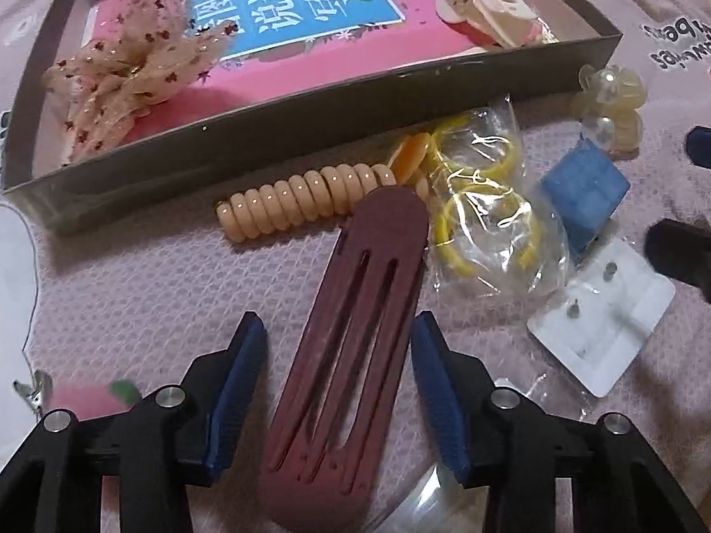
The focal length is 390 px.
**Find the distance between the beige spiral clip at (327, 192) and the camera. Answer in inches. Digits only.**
5.3

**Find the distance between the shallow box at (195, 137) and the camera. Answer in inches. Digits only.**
4.9

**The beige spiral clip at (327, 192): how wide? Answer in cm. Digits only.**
1.7

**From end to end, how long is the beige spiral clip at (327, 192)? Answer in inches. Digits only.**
2.5

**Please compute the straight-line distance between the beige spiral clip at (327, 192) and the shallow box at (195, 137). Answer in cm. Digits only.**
4.9

